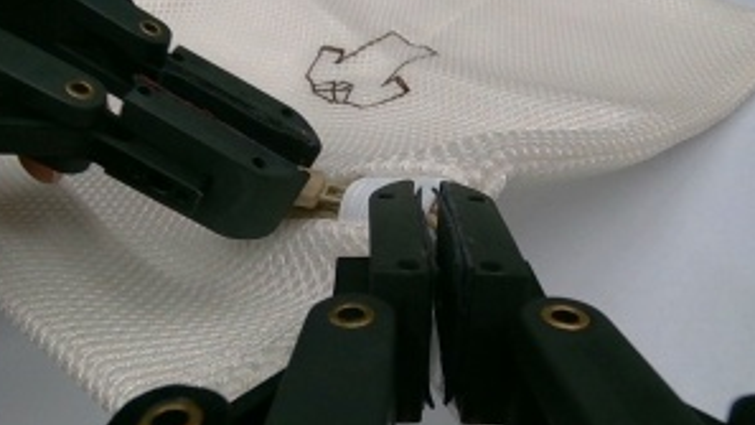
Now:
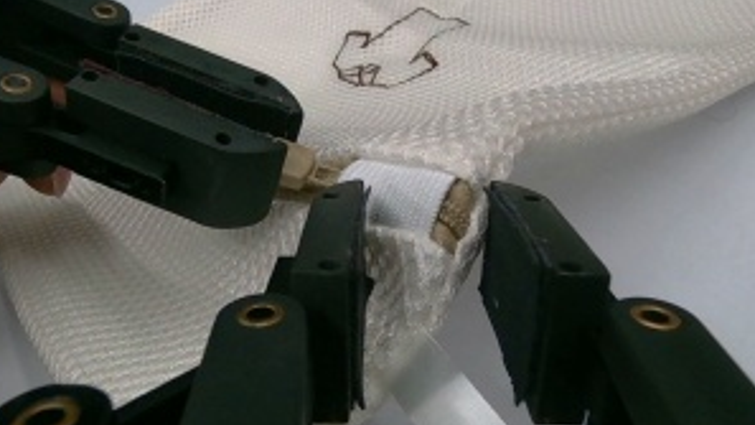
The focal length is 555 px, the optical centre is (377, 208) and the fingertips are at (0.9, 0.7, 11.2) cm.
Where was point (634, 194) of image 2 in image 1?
[576, 228]
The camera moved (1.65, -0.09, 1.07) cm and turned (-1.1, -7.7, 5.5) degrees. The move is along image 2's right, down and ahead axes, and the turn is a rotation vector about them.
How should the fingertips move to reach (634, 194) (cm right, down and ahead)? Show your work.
In image 1: (576, 228)
Lens distortion: small
Corrected for the turn = (576, 228) rotated by (1.1, 7.7, -5.5) degrees = (665, 194)
Disparity in x = 665 - 634 = 31 px
Pixels from centre = 665 - 377 = 288 px
Depth = (focal length * move right - pixels from centre * move ahead) / disparity = (555 * 1.65 - 288 * 1.07) / 31 = (915.75 - 308.16) / 31 = 607.59 / 31 = 19.6 cm
Right of the camera = (x - centre x) * depth / focal length = (634 - 377) * 19.6 / 555 = 9.1 cm
Down from the camera = (y - centre y) * depth / focal length = (194 - 208) * 19.6 / 555 = -0.5 cm
Offset = (right, down, depth) - fingertips = (9.1, -0.5, 19.6) - (0.9, 0.7, 11.2) = (8.2, -1.2, 8.4) cm
Between the fingers? no
